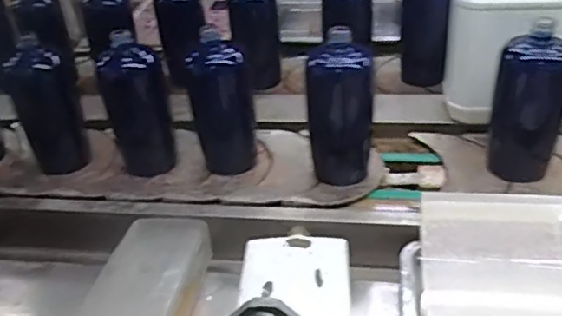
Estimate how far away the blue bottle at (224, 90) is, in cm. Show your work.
Endpoints: (205, 25), (238, 174)
Real size: about 20.0 cm
Size in the image = sqrt((238 - 205)^2 + (174 - 25)^2) = 153 px
Focal length: about 570 px
Depth = focal length * real size / size in the image = 570 * 20.0 / 153 = 74.5 cm
